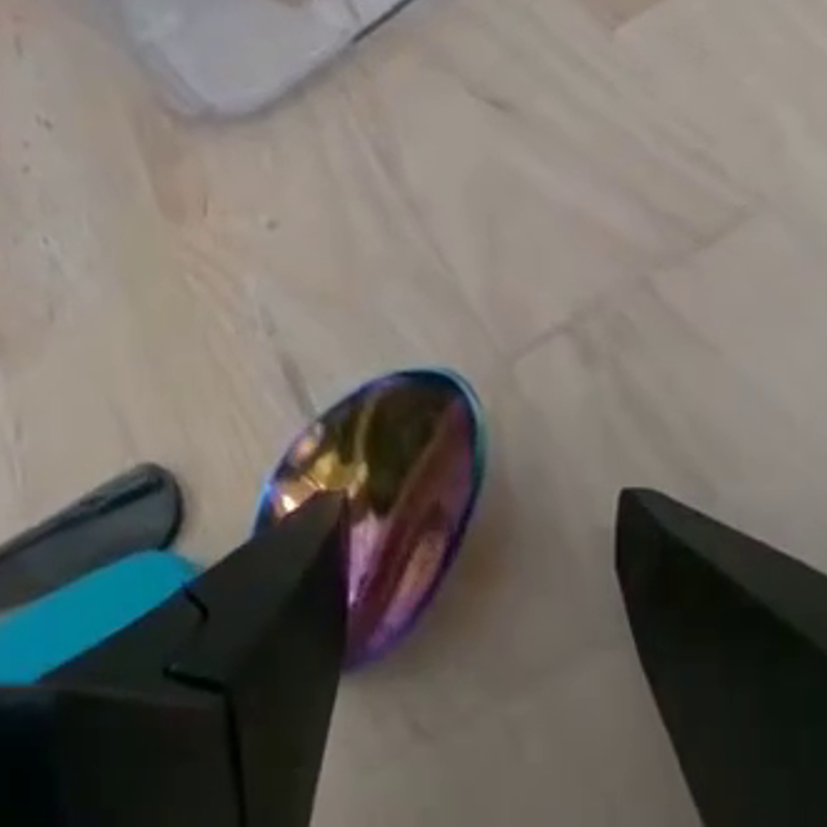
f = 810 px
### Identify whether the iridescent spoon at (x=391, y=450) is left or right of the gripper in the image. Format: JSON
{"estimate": "left"}

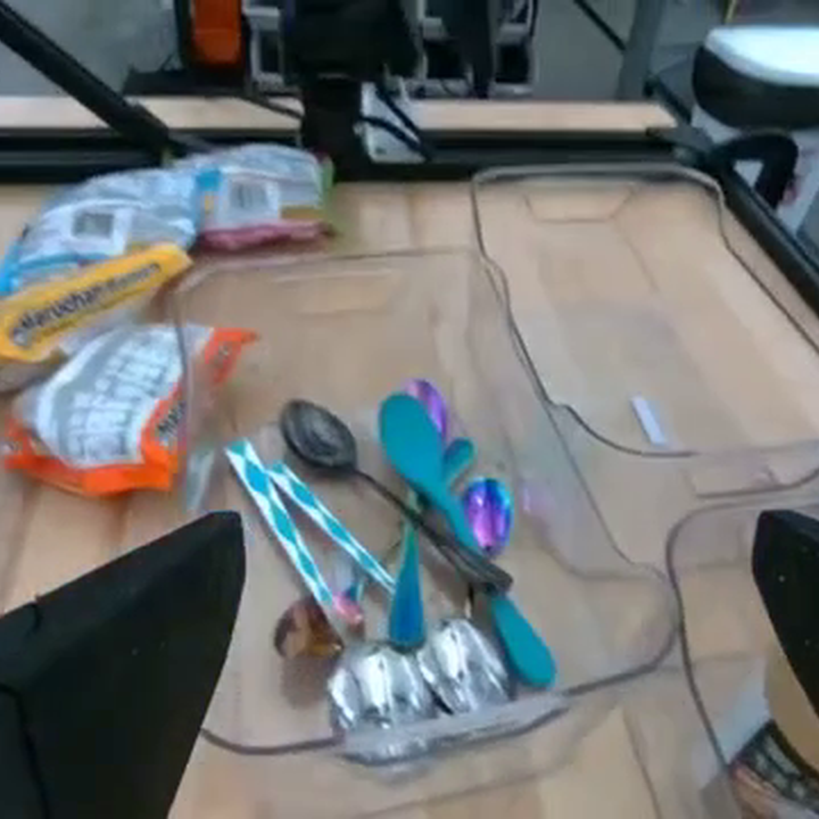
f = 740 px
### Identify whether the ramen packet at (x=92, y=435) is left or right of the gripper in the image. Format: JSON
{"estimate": "left"}

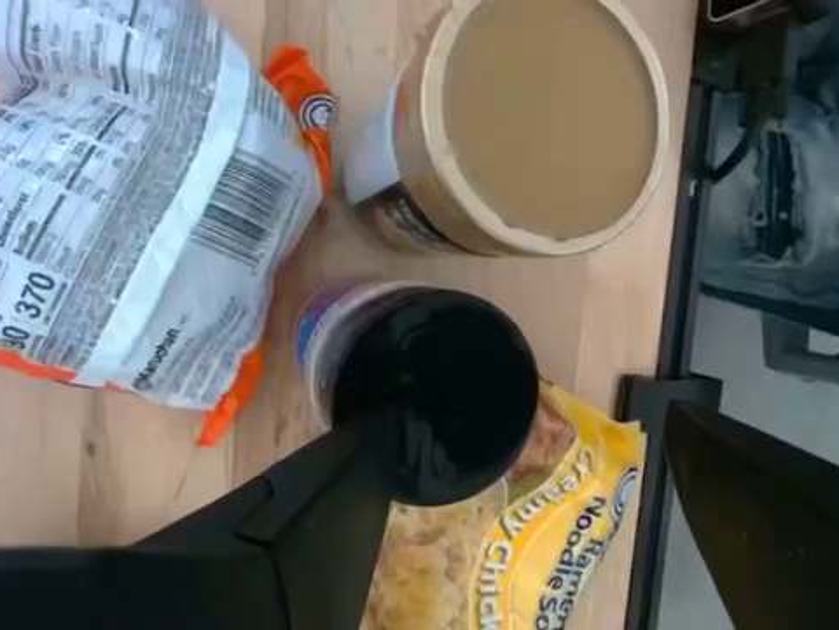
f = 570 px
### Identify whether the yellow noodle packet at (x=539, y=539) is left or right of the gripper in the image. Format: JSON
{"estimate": "right"}

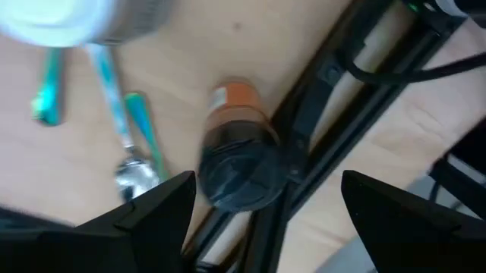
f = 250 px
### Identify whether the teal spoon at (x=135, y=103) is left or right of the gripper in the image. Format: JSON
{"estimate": "left"}

